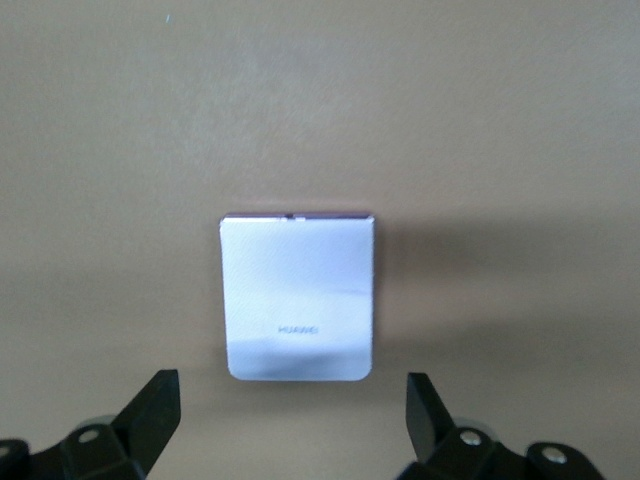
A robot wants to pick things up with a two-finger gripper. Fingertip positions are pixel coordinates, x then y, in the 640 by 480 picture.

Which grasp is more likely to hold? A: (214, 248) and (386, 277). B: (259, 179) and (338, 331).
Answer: A

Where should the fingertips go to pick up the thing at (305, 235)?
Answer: [[216, 294], [387, 297]]

